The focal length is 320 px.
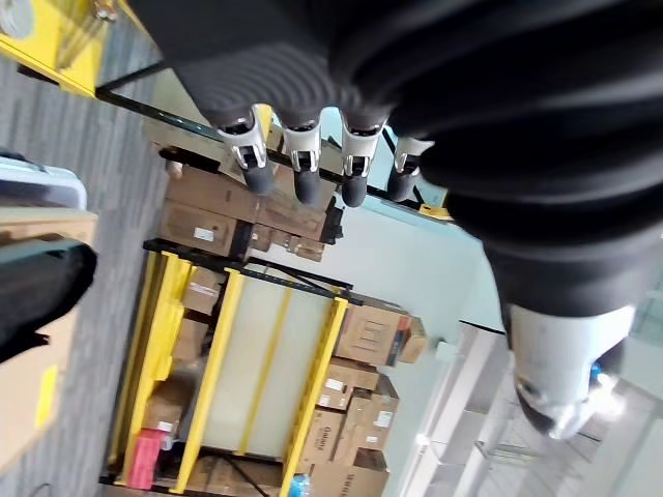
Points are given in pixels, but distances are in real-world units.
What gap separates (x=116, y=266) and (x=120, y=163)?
533 millimetres

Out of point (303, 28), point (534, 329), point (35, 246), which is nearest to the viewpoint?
point (303, 28)

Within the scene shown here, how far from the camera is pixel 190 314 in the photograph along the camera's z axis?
81.00 inches

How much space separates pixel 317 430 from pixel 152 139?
2.115m

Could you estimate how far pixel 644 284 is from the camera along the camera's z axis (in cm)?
7.1

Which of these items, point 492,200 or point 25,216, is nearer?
point 492,200

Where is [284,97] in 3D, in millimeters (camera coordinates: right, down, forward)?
(-14, -45, 85)

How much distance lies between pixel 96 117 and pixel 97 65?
1.478ft

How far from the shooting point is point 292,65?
7.3 centimetres

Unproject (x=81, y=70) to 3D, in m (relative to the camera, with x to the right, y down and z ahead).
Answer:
(-0.646, -0.495, 0.806)

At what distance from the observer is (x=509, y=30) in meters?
0.048

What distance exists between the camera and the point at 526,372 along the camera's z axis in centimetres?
10.1

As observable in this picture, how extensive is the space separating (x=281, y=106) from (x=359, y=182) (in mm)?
87

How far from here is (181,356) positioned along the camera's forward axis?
6.759 ft

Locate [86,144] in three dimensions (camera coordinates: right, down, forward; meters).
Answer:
(-0.942, -0.461, 1.207)

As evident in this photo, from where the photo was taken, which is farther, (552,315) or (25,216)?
(25,216)

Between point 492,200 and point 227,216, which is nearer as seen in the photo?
point 492,200

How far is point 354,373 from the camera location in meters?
2.302

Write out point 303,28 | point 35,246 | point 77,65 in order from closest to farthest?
point 303,28 → point 35,246 → point 77,65

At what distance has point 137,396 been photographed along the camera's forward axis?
2079 mm

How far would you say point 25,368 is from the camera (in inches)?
18.50

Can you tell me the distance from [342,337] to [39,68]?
1.956 m
